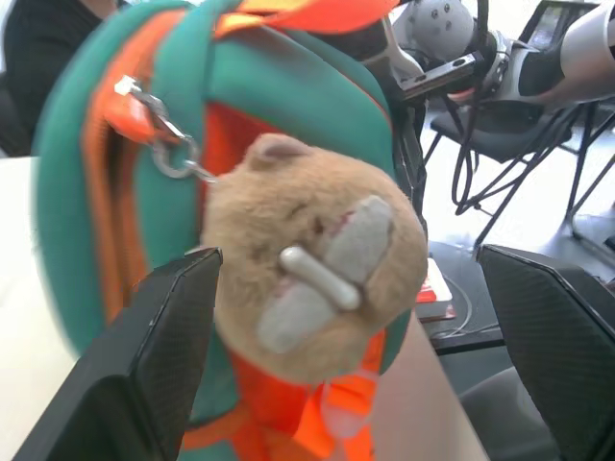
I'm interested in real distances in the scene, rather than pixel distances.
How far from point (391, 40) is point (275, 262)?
6.24 inches

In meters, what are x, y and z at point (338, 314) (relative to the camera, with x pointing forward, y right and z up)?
(0.107, 0.009, -0.023)

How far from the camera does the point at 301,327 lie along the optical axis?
0.10 m

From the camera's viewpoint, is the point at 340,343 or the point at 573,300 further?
the point at 340,343

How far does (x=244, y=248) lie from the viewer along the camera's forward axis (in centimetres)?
10.5

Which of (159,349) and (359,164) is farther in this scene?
(359,164)

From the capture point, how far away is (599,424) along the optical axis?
63 millimetres

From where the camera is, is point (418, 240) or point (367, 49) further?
point (367, 49)

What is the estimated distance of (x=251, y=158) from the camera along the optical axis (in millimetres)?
112

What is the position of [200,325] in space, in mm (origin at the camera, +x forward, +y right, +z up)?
(84, -24, -21)

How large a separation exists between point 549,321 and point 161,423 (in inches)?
2.92

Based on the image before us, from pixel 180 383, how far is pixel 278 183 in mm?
58

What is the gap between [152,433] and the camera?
2.38 inches

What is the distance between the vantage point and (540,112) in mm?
331

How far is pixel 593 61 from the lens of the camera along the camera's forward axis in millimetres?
274

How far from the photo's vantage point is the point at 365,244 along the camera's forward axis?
107 mm

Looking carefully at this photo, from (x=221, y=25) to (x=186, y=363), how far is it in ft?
0.37

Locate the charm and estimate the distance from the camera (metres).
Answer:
(307, 260), 0.104 metres
